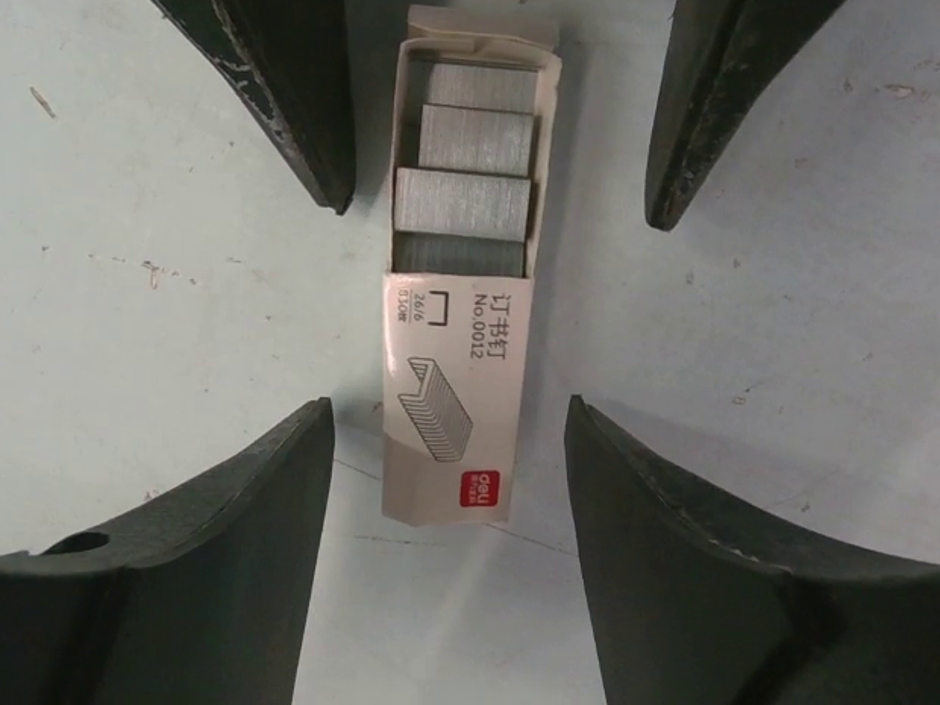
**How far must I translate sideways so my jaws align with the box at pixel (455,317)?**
Right 0.2 cm.

